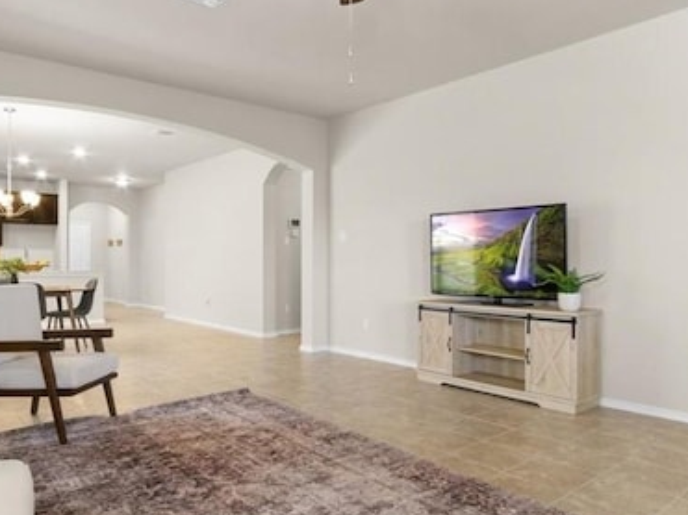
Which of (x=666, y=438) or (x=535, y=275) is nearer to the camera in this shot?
(x=666, y=438)

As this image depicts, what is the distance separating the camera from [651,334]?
3.88 metres

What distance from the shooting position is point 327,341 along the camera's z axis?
657 cm

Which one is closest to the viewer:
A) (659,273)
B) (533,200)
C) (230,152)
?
(659,273)

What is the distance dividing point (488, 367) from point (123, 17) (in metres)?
4.03

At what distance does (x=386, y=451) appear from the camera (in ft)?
10.2

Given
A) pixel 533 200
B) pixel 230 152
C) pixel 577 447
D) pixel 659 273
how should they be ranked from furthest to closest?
1. pixel 230 152
2. pixel 533 200
3. pixel 659 273
4. pixel 577 447

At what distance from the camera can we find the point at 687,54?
3697 mm

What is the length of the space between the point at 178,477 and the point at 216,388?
1.91m

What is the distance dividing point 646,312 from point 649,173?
99 cm

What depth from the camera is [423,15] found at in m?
3.71

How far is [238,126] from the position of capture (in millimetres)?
5719

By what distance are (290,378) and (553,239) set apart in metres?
2.60

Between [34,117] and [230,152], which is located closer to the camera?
[34,117]

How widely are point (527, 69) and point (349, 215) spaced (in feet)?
8.42

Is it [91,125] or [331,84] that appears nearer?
[331,84]

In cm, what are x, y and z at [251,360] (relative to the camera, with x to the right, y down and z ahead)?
(-103, 114, 593)

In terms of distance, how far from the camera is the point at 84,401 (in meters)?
4.23

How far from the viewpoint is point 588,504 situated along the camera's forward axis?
249 centimetres

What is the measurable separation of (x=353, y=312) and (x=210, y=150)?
149 inches

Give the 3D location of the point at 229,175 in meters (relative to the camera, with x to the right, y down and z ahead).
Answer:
(-1.83, -1.31, 8.51)

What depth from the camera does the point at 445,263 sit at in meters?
4.94

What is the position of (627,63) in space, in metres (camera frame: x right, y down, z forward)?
(2.06, -1.41, 3.97)
